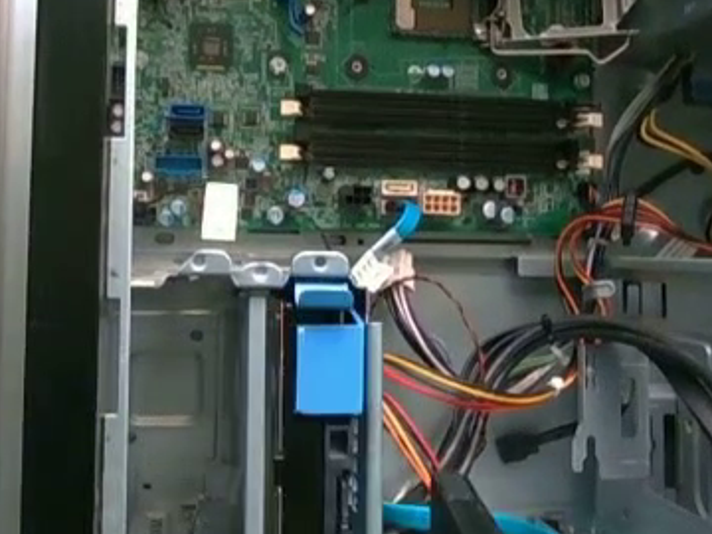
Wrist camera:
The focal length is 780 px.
which farther the disk near (327, 507) or the spot at (408, 266) ... spot at (408, 266)
real distance the spot at (408, 266) to the disk near (327, 507) (centimetres) ... 16.4
Distance (the spot at (582, 481), the spot at (26, 10)) (centimetres) ... 36.8
dist the spot at (633, 66) to the spot at (356, 507) (centimetres) ... 29.2
the spot at (440, 218) distance from lens (centimetres) ... 39.1
Distance (the spot at (10, 420), the spot at (440, 218)) (centimetres) ... 22.8
the spot at (26, 10) depth (from camera) (centimetres) ... 36.0
camera-nearest of the spot at (633, 66) and the spot at (356, 507) ... spot at (356, 507)
